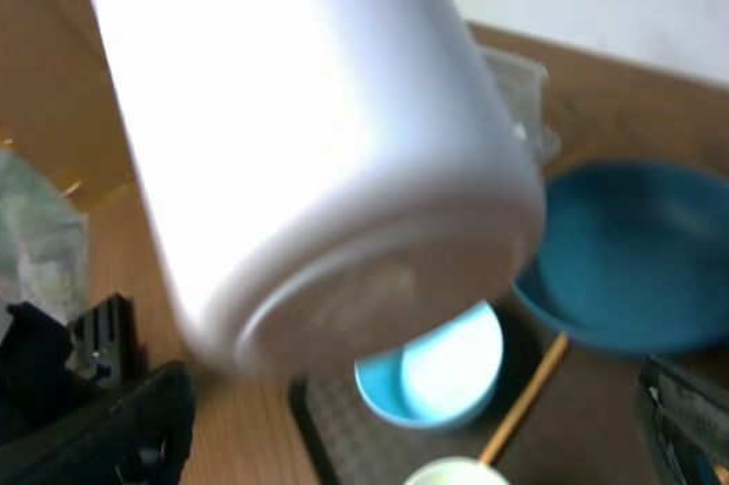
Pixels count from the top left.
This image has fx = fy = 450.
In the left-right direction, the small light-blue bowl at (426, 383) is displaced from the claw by 1.7 cm to the right.
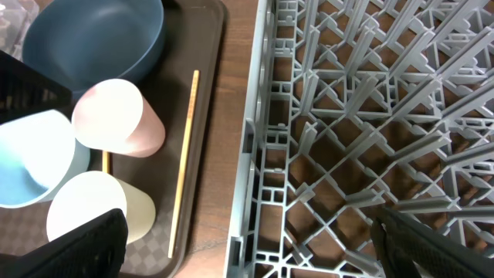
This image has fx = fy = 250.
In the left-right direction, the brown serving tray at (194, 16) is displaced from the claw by 8.0 cm to the left.
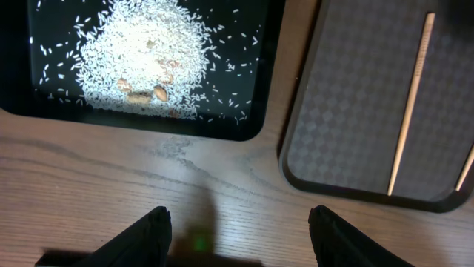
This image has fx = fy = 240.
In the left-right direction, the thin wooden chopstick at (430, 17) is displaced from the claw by 23.6 cm to the right.
